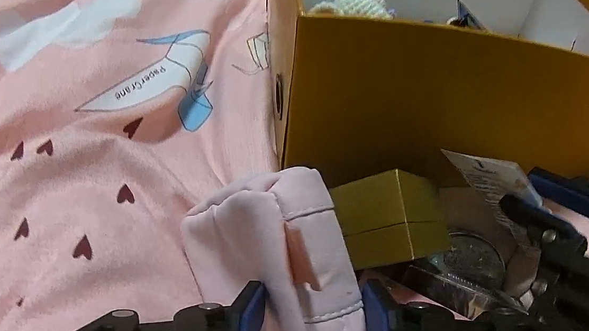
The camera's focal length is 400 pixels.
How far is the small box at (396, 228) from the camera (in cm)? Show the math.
Real size ≈ 4.3 cm
Edge pixels: (381, 173), (405, 260)
Size in the image = √((405 − 381)² + (260 − 173)²) = 90 px
Depth = focal length × real size / size in the image = 400 × 4.3 / 90 = 19.1 cm
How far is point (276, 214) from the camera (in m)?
0.133
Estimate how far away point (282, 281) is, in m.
0.133
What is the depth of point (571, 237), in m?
0.149
